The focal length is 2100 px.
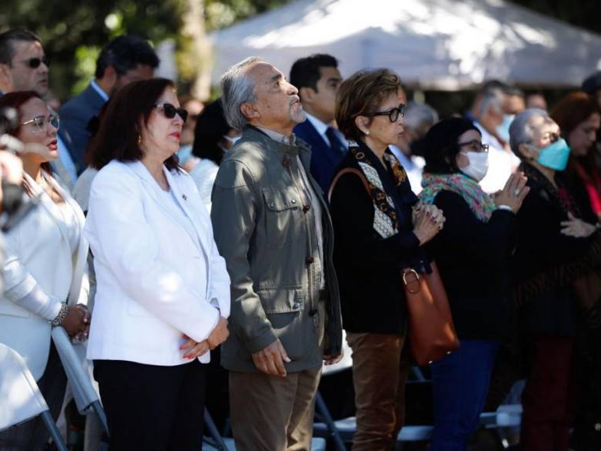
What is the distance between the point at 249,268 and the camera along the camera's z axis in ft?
27.3

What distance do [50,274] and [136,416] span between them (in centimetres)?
152

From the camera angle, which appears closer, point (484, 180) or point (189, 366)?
point (189, 366)

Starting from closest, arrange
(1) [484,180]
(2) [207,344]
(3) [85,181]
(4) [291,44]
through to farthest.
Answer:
1. (2) [207,344]
2. (3) [85,181]
3. (1) [484,180]
4. (4) [291,44]

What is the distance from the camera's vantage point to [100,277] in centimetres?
775

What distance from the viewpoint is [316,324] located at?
8.70 meters

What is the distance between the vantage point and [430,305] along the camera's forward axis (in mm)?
9670

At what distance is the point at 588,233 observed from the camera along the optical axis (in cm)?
1140

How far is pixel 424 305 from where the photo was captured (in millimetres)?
9641

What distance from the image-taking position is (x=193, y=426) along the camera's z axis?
797cm

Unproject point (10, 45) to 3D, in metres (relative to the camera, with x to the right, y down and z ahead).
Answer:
(-1.67, -1.04, 12.10)

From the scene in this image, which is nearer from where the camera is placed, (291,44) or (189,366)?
(189,366)

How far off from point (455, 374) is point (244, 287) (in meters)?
2.31

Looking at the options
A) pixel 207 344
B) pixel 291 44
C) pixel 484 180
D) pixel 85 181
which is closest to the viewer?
pixel 207 344

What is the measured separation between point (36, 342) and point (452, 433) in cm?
238

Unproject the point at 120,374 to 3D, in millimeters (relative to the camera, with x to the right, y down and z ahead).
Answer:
(-647, 534, 7535)

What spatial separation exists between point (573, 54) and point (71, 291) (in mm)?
10922

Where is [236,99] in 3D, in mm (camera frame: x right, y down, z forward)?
(-271, -537, 8939)

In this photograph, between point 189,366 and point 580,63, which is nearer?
point 189,366

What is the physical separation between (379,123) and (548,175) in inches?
76.8

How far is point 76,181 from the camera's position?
1063cm

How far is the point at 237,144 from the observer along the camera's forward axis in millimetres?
8745

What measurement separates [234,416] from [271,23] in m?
11.0
